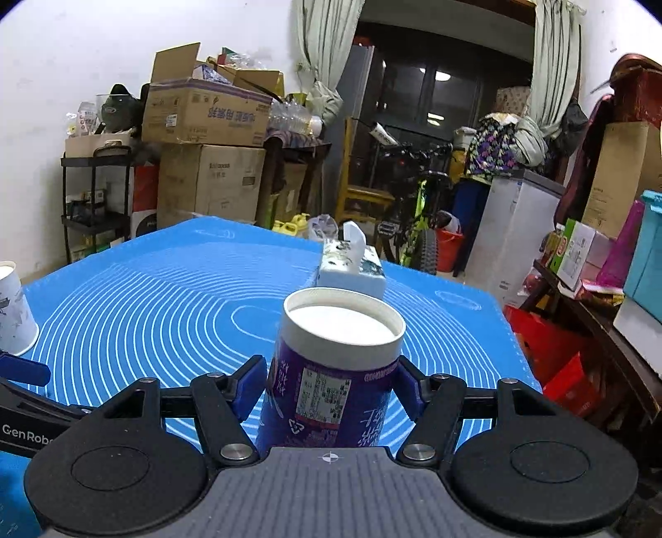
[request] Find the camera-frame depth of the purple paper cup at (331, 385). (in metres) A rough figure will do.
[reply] approx. 0.1 meters
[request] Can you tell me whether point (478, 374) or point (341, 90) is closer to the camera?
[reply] point (478, 374)
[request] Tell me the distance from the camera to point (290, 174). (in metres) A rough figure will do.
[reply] approx. 1.6 meters
